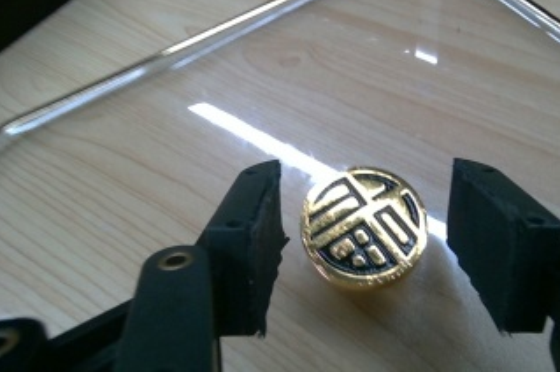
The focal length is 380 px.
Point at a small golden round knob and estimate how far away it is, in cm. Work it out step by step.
Location: (362, 209)
Endpoints: (309, 256), (420, 200)
Span in pixels = sqrt((420 - 309)**2 + (256 - 200)**2) = 124 px
Physical span ~ 3.3 cm
Distance = focal length * physical span / span in pixels = 380 * 3.3 / 124 = 10.1 cm
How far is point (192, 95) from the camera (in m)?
0.17
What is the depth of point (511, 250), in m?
0.07
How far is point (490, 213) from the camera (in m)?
0.08
